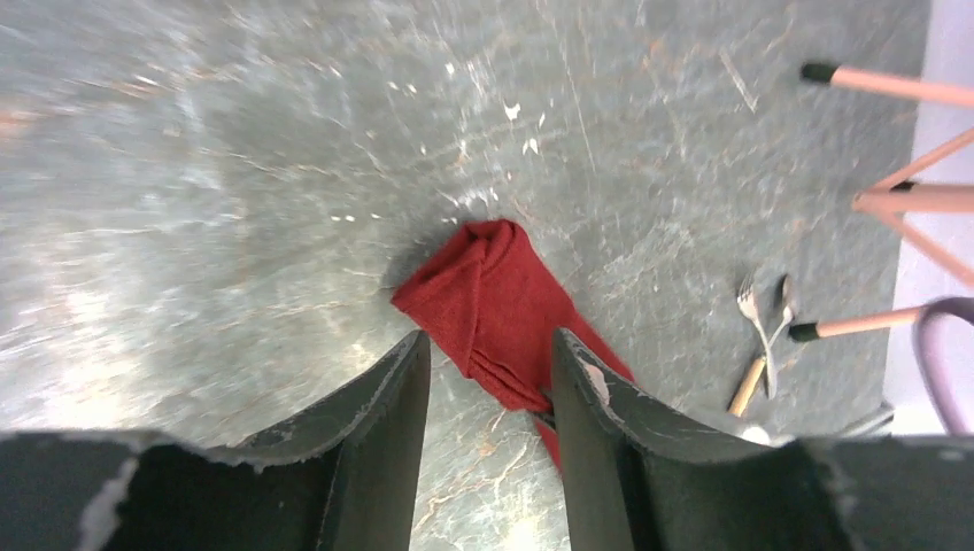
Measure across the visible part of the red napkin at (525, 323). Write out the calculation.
Actual span ~ 8.5 cm
Endpoints: (471, 377), (562, 288)
Span in pixels = sqrt((562 - 471)**2 + (377 - 288)**2) = 127 px
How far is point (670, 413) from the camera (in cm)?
8.3
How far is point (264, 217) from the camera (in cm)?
23.7
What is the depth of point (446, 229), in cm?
28.9
